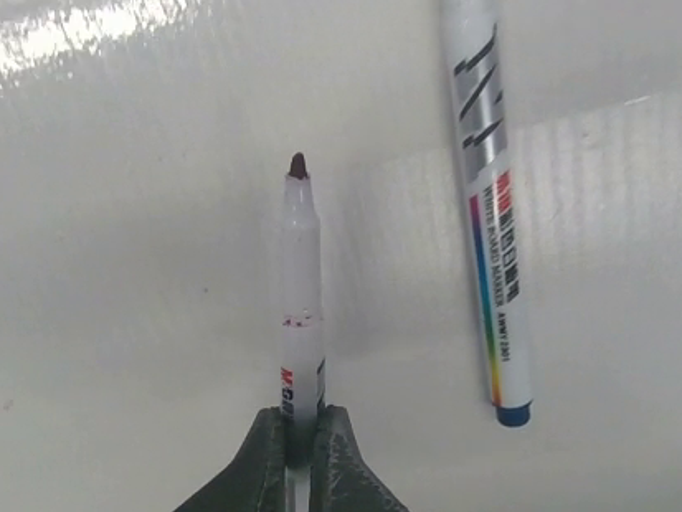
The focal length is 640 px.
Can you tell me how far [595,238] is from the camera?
0.150 m

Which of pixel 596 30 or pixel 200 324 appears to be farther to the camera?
pixel 200 324

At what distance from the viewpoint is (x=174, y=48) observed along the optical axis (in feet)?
0.432

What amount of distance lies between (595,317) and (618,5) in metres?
0.071

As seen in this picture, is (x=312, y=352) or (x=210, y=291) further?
(x=210, y=291)

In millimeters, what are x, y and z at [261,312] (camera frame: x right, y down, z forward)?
(-19, 14, 156)

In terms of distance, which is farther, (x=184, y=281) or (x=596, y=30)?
(x=184, y=281)

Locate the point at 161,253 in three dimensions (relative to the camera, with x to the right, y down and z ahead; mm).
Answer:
(-42, 0, 149)

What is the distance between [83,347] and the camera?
0.520ft

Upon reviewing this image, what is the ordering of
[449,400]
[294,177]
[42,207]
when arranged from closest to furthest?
1. [294,177]
2. [42,207]
3. [449,400]

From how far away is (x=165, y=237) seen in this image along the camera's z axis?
0.147 m

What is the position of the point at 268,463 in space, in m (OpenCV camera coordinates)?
(-0.012, 0.035, 0.107)

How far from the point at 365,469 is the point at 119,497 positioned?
10.5 centimetres

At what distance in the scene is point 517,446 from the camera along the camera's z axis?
0.175m

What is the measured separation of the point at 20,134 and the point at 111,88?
2.3 cm

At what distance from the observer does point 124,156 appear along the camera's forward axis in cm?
14.0

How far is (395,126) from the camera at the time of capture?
13.8 cm

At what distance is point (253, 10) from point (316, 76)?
0.017 metres

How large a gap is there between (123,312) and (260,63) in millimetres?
68

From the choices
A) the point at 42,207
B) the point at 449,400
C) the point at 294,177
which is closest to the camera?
the point at 294,177

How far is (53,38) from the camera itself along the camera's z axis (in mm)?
130

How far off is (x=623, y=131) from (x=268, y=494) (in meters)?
0.106

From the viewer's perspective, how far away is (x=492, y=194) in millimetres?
137
